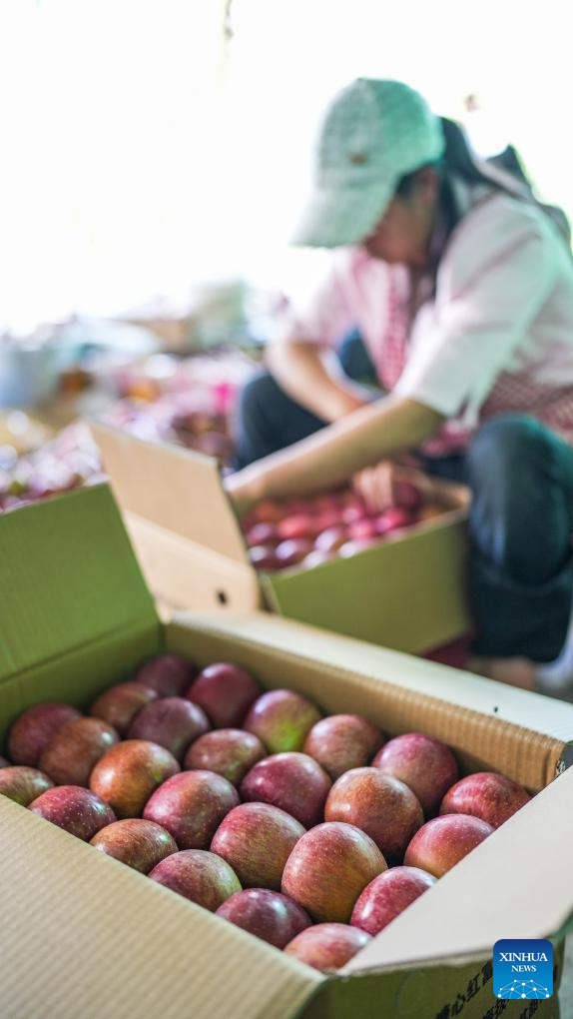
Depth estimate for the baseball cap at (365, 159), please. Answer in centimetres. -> 150.7 centimetres
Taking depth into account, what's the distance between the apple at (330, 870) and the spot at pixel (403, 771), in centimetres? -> 12.5 centimetres
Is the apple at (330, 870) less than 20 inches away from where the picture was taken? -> No
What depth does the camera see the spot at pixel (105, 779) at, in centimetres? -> 115.2 centimetres
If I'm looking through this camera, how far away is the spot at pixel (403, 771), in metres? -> 1.140 metres
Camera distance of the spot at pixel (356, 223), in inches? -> 60.6 inches
